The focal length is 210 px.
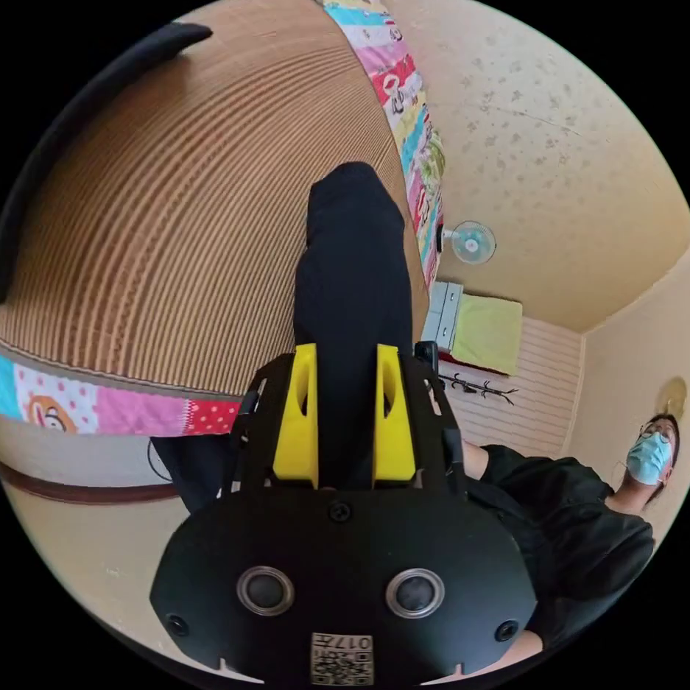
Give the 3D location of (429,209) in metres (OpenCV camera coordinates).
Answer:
(0.496, -0.809, 1.017)

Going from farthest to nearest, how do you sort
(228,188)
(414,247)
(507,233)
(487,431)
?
(487,431)
(507,233)
(414,247)
(228,188)

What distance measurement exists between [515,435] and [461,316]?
1.744 metres

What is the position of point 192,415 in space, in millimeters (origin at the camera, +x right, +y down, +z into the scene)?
(-197, 89, 215)

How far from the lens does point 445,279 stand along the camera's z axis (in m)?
2.386

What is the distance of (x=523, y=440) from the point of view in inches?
74.59

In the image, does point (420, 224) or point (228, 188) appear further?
point (420, 224)

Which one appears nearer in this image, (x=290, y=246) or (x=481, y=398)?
(x=290, y=246)

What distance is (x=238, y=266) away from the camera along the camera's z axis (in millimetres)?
233

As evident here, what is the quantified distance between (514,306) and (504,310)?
15.7 cm

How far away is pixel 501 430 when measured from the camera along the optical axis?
204.6cm

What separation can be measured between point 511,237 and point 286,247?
2006 millimetres

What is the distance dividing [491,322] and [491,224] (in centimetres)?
128.1

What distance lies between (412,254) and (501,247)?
1362 mm

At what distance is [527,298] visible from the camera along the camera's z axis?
1926 millimetres

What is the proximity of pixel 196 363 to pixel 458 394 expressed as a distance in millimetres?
2761

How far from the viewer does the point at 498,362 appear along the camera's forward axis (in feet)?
6.760

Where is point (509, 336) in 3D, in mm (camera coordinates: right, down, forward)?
(2011, -113, 2057)

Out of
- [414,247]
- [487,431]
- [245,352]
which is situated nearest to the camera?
[245,352]

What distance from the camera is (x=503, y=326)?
2106 mm

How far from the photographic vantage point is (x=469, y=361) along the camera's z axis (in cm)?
221.3

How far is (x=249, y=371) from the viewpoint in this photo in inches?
11.15

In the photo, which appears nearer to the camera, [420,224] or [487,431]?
[420,224]
